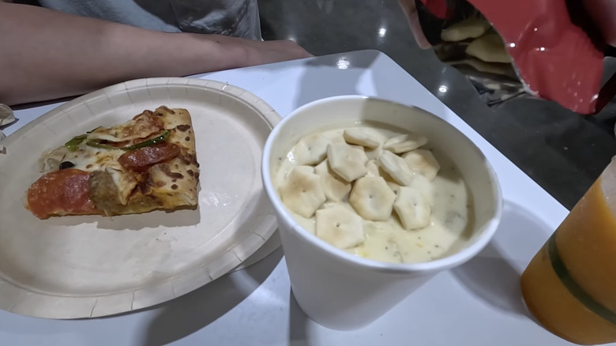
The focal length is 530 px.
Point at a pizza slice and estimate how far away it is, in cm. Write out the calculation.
Pixel: (121, 169)
Edges: (28, 194), (195, 148)
Size in the image = sqrt((195 - 28)^2 + (194 - 148)^2) = 173 px
Physical size ≈ 12.2 cm
Depth = focal length * physical size / size in the image = 530 * 12.2 / 173 = 37.4 cm
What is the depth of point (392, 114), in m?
0.268
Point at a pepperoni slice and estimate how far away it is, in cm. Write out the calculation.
Pixel: (61, 194)
Edges: (28, 199), (89, 190)
Size in the image = sqrt((89 - 28)^2 + (199 - 190)^2) = 62 px
Physical size ≈ 4.1 cm
Depth = focal length * physical size / size in the image = 530 * 4.1 / 62 = 35.0 cm
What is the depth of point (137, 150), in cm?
38.1
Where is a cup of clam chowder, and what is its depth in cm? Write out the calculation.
Pixel: (373, 204)
Edges: (280, 235), (489, 164)
Size in the image = sqrt((489 - 280)^2 + (235 - 164)^2) = 221 px
Physical size ≈ 10.1 cm
Depth = focal length * physical size / size in the image = 530 * 10.1 / 221 = 24.2 cm
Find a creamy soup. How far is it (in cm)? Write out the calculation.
Pixel: (376, 193)
Edges: (278, 164), (472, 223)
Size in the image = sqrt((472 - 278)^2 + (223 - 164)^2) = 203 px
Physical size ≈ 9.3 cm
Depth = focal length * physical size / size in the image = 530 * 9.3 / 203 = 24.3 cm
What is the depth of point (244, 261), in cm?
30.4
